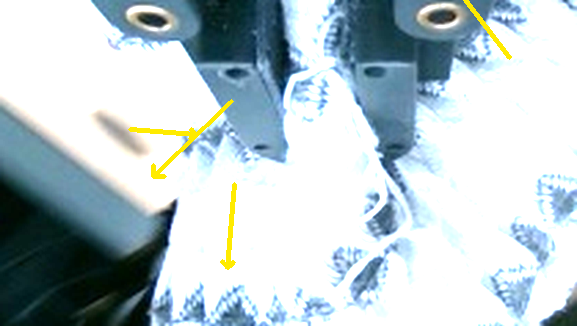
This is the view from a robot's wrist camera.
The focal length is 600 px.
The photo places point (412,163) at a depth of 0.101 m.
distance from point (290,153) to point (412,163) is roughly 0.021 m
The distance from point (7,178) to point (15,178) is 0.031 m.
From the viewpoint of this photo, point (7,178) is 1.760 m away.
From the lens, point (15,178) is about 1.746 m away.
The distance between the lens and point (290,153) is 0.099 m.
